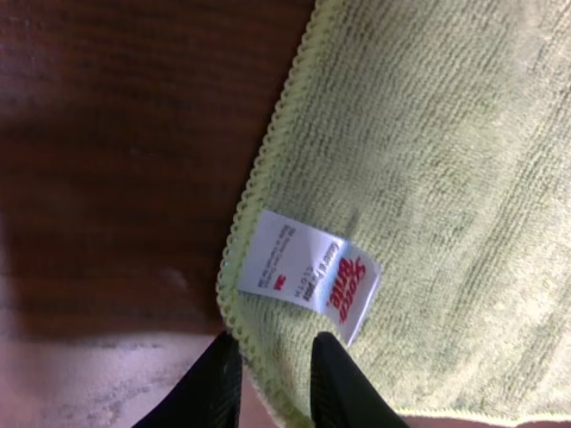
If the robot picked up the white tag, which horizontal direction would it need to carry it to reach the cloth seen at (459, 130)?
Right
If someone slid the cloth seen at (459, 130) over to the white tag, would it travel up or down in the frame?
Down
